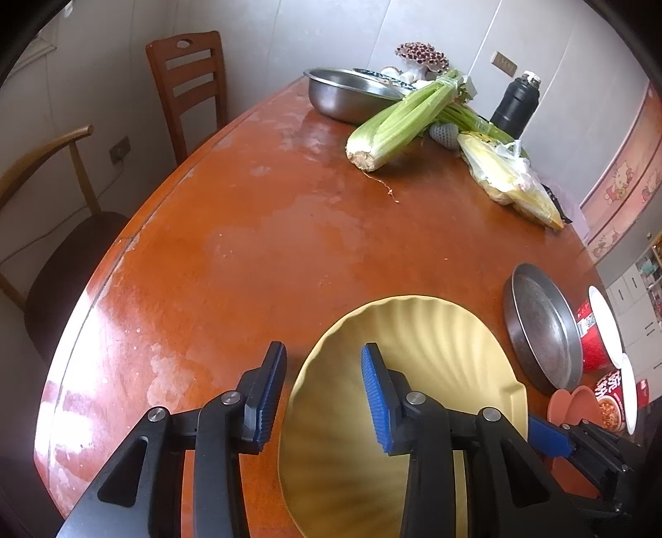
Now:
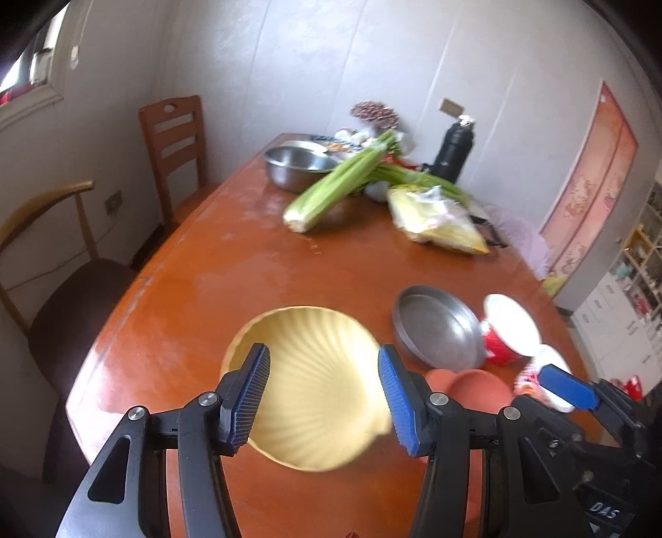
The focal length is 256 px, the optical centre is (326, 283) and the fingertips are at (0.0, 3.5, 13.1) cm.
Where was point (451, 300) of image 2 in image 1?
[553, 288]
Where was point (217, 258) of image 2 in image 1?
[243, 201]
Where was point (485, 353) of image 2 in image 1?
[582, 360]
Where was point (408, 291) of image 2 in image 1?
[517, 270]
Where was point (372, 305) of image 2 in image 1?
[478, 286]
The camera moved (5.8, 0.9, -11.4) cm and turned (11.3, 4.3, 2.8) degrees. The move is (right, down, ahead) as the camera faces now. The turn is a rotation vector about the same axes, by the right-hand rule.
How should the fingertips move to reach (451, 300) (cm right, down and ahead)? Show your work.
In image 1: (553, 288)
Lens distortion: too large to triangulate
Depth by eye ≈ 33.0 cm
Right of the camera ≈ 17.6 cm
Down from the camera ≈ 2.4 cm
From the fingertips = (right, down, depth) − fingertips = (17.6, 2.4, 33.0) − (0.0, 3.5, 13.1) = (17.6, -1.1, 19.9) cm
Would the fingertips close on that exact spot? no
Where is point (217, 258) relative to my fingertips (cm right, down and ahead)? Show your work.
In image 1: (243, 201)
Lens distortion: small
With the camera's turn undone = (243, 201) rotated by (-11.3, -4.3, -2.8) degrees = (222, 257)
Shift in x = 222 − 217 = 5 px, too small to triangulate
Depth by eye ≈ 30.7 cm
Right of the camera ≈ -14.0 cm
Down from the camera ≈ -3.2 cm
From the fingertips = (right, down, depth) − fingertips = (-14.0, -3.2, 30.7) − (0.0, 3.5, 13.1) = (-14.0, -6.7, 17.6) cm
Would the fingertips close on that exact spot? no
